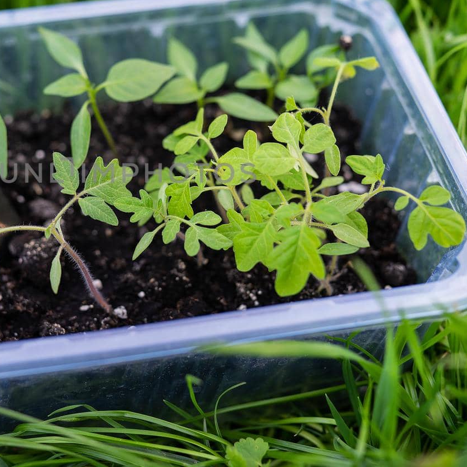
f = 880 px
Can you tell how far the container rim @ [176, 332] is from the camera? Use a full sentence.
The camera is separated from the container rim @ [176, 332] by 0.208 m.

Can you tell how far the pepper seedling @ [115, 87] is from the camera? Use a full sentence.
The camera is separated from the pepper seedling @ [115, 87] by 0.255 m.

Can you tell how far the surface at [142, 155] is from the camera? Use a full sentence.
The camera is separated from the surface at [142, 155] by 0.282 m.

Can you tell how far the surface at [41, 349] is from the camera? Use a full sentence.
The camera is separated from the surface at [41, 349] by 0.208 m.

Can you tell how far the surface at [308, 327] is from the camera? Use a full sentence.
The camera is separated from the surface at [308, 327] by 0.212 m.

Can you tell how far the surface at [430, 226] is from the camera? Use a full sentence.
The camera is separated from the surface at [430, 226] by 0.211 m.

